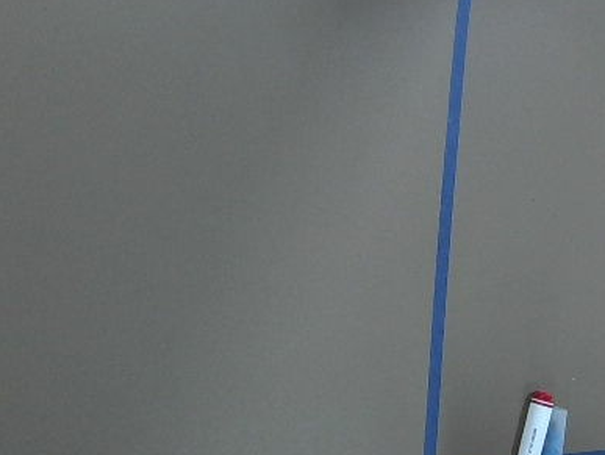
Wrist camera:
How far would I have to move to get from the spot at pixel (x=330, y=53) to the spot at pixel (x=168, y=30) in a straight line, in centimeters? 9.5 cm
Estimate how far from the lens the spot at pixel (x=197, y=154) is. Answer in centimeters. 39.0 cm
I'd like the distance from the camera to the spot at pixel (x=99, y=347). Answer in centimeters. 37.1 cm
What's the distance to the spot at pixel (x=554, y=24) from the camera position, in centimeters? 49.8 cm
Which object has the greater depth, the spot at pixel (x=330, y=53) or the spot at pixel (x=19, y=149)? The spot at pixel (x=330, y=53)
